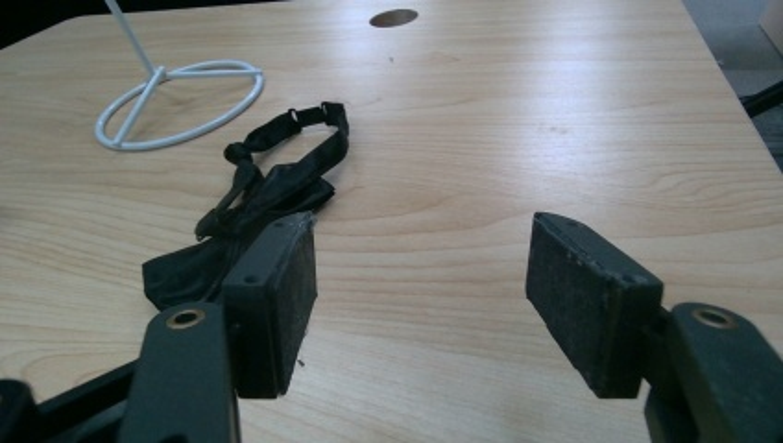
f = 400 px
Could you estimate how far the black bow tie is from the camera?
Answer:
7.3 inches.
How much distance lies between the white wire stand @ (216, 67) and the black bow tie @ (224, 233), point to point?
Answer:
10.1 inches.
